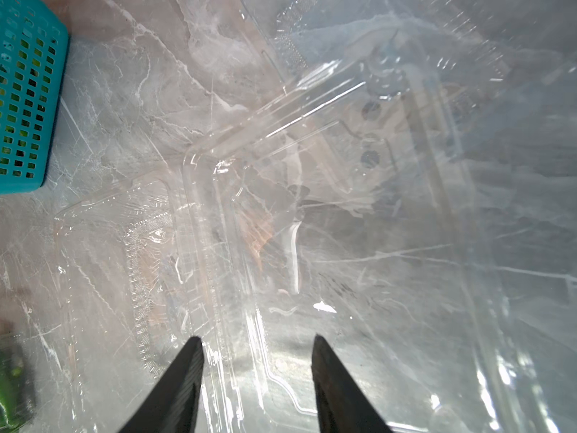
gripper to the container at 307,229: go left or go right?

Right

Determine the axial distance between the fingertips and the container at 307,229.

3.8 in

